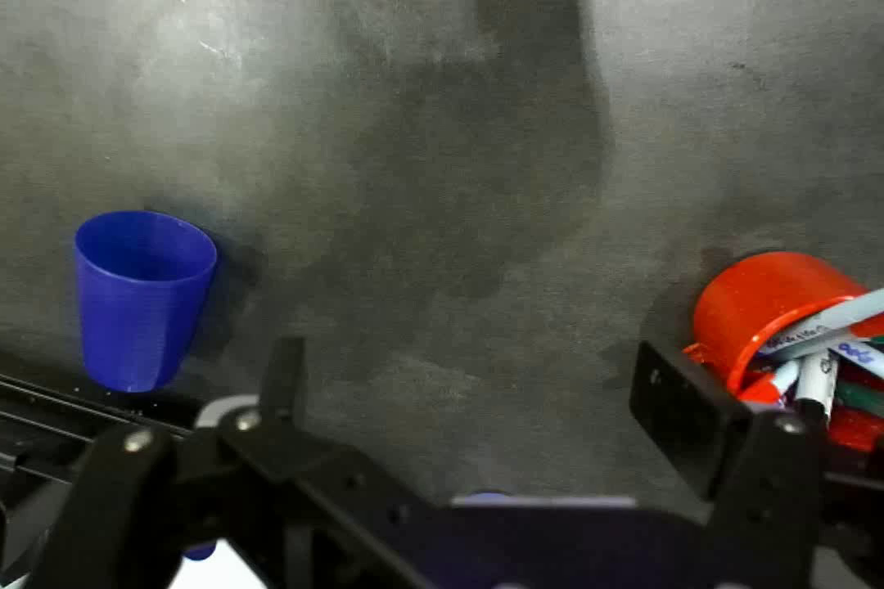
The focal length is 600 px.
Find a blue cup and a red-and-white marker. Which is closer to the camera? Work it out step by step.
Blue cup: pixel (141, 319), depth: about 36.5 cm
Red-and-white marker: pixel (772, 387), depth: about 28.7 cm
Comparison: 28.7 < 36.5
Closer to the camera: red-and-white marker
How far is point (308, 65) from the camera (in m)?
0.35
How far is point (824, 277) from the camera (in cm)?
28.9
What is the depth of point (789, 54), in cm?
29.7
